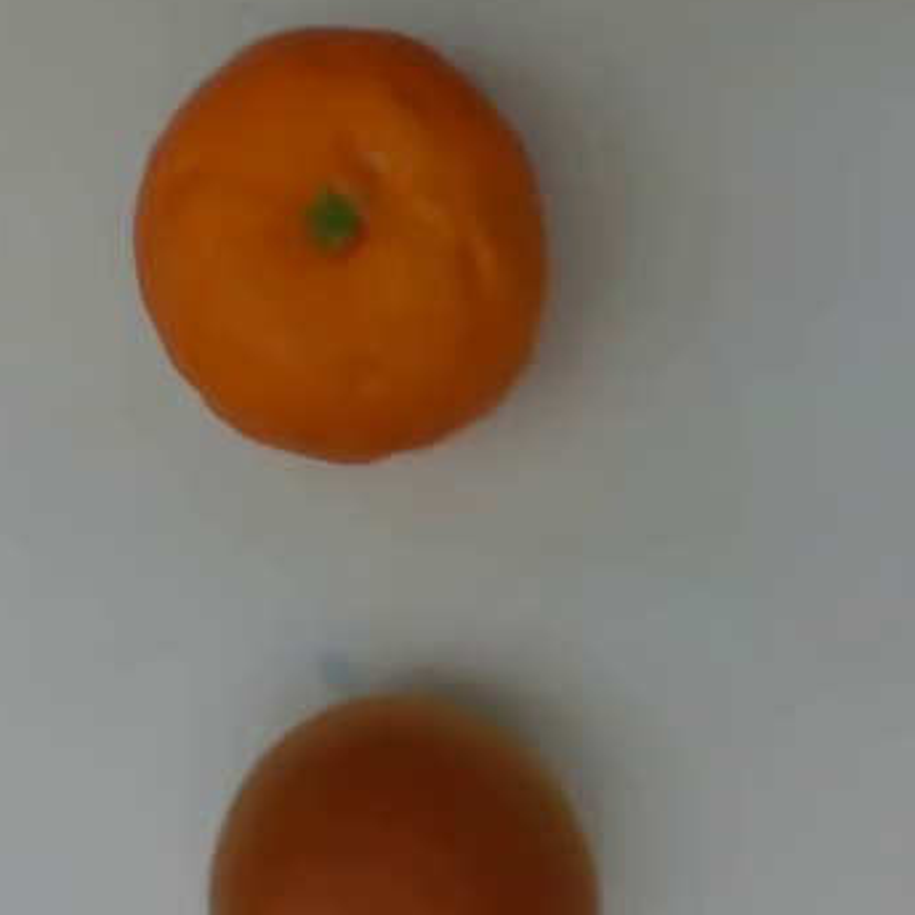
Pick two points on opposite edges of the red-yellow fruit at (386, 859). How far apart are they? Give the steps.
True span ≈ 6.8 cm
Edges: (214, 859), (591, 859)
Span in pixels = 591 − 214 = 377 px
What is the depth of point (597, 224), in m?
0.316
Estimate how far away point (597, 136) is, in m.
0.317
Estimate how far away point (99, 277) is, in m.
0.322
